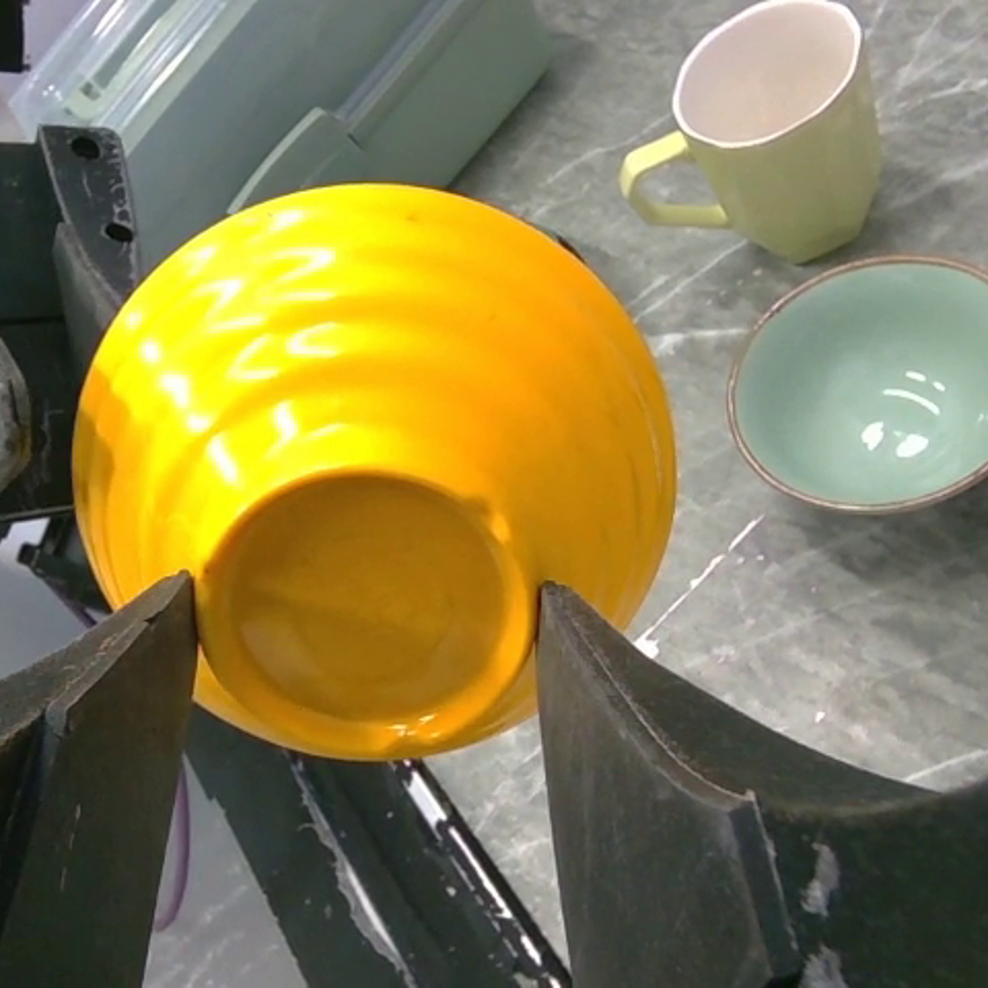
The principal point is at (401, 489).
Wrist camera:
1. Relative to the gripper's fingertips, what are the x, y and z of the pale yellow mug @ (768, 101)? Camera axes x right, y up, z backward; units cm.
(18.3, 20.5, -27.7)
